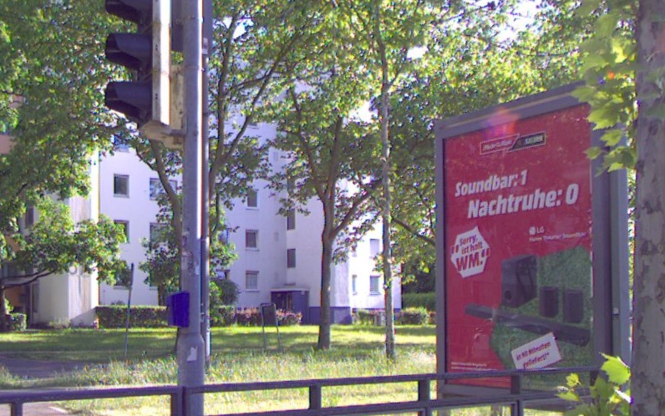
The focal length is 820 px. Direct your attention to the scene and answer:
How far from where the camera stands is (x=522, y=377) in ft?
18.6

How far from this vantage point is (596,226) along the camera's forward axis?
5391 millimetres

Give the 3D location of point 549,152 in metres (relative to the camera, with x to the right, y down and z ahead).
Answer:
(1.33, -0.32, 5.68)

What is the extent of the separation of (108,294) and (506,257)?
4571 centimetres

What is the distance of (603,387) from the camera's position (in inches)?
172

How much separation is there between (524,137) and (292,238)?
53256 mm

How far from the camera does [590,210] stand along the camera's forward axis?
5.44m

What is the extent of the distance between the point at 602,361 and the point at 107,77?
2.94m

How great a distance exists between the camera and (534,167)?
5.76m

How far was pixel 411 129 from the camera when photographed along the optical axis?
102 feet

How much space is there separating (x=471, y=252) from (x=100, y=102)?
2.83m

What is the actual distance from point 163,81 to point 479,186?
247cm

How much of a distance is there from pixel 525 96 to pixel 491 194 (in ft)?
2.12

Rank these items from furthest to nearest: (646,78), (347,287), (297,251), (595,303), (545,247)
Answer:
(347,287)
(297,251)
(545,247)
(595,303)
(646,78)

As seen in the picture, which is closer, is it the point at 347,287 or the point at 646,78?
the point at 646,78

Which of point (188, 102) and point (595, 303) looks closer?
point (188, 102)

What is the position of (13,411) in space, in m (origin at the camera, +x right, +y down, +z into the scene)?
(-4.20, 2.58, 10.23)

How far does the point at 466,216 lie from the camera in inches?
241

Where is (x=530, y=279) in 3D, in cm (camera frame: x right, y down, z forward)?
(125, 46, 569)

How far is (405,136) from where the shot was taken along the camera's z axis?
30937 mm

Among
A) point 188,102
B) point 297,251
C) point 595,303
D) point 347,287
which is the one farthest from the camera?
point 347,287

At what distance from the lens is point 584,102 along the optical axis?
4.33 meters

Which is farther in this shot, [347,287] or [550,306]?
[347,287]
